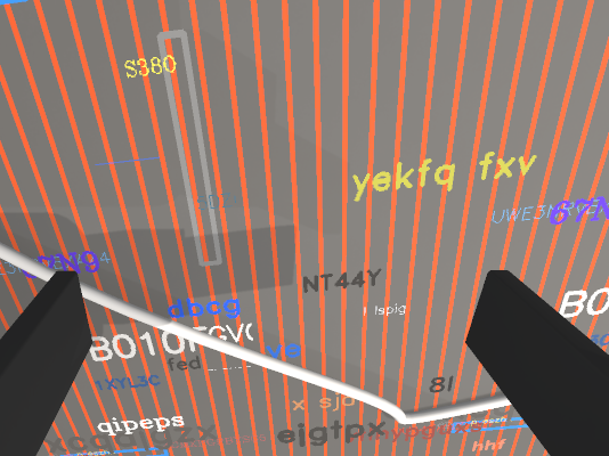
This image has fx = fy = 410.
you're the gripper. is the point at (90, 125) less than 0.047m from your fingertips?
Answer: nope
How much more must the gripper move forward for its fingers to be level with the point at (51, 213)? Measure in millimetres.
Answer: 44mm
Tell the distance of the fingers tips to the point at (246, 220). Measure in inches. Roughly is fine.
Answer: 2in
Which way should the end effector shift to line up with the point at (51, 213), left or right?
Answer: left
